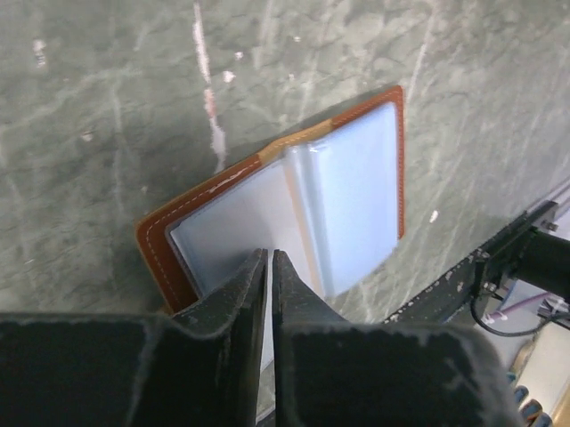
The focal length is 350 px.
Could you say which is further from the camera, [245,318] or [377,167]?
[377,167]

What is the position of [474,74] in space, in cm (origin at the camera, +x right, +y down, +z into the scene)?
(13.1, -9.8, 23.9)

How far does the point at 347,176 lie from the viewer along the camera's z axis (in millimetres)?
173

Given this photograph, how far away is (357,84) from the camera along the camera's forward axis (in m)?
0.174

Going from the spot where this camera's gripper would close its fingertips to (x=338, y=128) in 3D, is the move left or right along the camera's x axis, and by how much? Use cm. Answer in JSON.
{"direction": "right", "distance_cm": 2.5}

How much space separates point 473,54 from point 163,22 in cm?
20.9

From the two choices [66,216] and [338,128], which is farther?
[338,128]

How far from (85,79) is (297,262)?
12.0 cm

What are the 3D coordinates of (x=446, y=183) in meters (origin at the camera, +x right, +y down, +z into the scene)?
(0.124, -0.025, 0.266)

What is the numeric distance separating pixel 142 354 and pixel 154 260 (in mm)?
107

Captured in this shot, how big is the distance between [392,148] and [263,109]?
0.080 metres

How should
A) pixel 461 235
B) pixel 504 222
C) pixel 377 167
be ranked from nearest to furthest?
pixel 377 167, pixel 461 235, pixel 504 222

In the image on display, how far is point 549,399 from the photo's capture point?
72.8 cm

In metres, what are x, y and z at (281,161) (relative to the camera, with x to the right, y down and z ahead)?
(-0.001, -0.024, 0.154)

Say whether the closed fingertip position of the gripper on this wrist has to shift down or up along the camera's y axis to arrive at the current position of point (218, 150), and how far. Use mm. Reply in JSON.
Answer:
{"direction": "up", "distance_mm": 45}

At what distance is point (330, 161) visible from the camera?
16.3cm

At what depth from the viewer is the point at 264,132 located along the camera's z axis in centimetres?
14.9

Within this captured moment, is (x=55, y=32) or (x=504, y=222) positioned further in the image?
(x=504, y=222)

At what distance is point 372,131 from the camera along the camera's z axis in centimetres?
17.4

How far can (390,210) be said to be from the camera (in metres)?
0.205

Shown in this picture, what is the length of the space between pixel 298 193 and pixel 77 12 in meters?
0.104

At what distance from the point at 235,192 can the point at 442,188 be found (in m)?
0.185

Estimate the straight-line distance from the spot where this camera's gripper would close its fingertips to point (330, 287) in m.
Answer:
0.060

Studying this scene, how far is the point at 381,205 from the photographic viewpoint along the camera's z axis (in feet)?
0.652

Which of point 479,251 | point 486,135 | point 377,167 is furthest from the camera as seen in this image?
point 479,251

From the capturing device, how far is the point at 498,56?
25.1 centimetres

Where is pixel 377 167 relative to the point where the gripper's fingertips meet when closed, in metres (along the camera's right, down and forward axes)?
(0.048, -0.044, 0.036)
